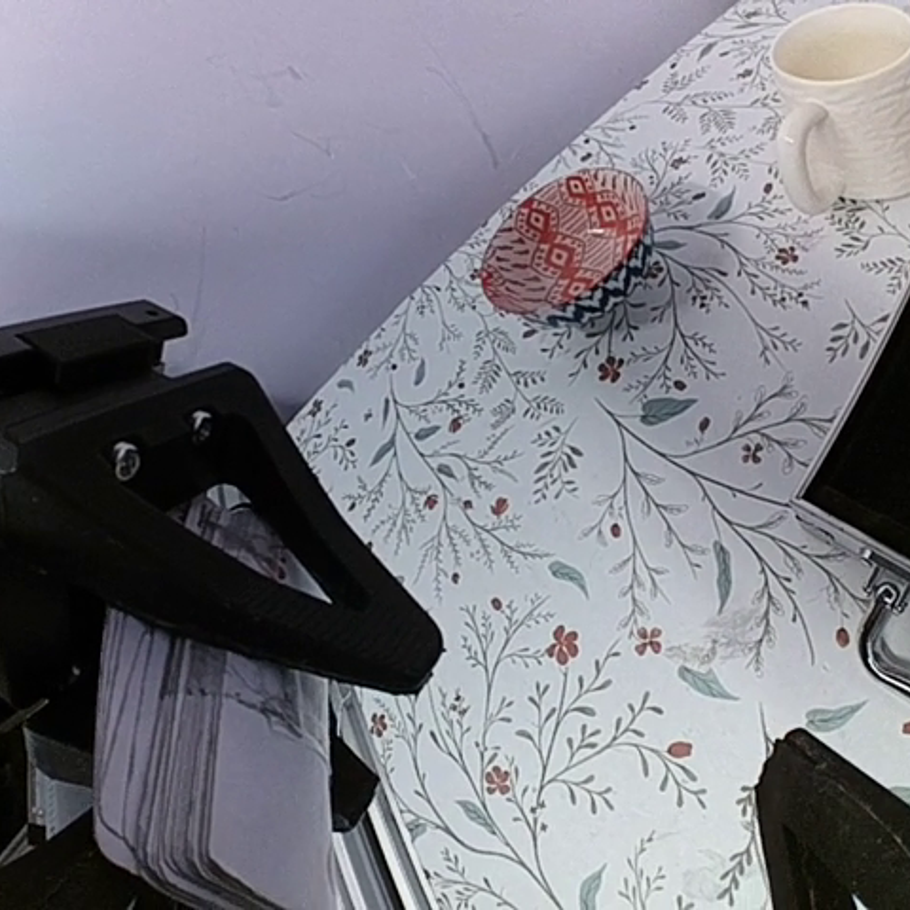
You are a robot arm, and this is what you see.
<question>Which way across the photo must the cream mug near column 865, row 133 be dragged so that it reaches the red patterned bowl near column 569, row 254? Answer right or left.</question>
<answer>left</answer>
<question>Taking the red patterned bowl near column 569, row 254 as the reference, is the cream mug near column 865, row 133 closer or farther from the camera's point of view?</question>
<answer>closer</answer>
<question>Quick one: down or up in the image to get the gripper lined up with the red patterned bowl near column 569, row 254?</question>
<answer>up</answer>
